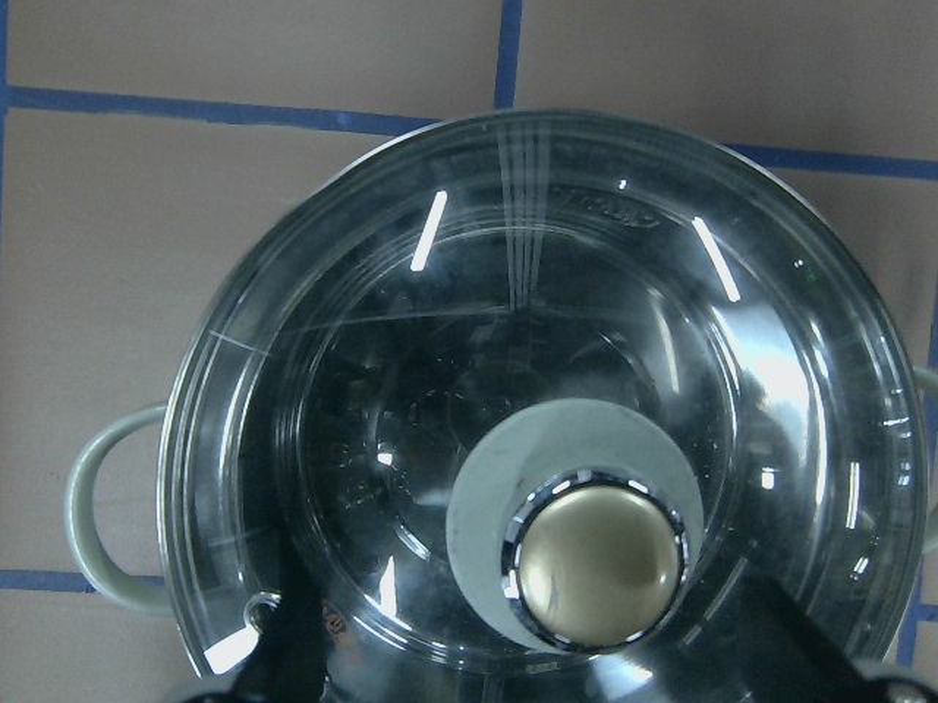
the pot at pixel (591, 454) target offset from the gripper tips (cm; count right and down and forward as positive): [2, -3, 2]
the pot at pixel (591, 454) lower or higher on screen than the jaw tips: higher
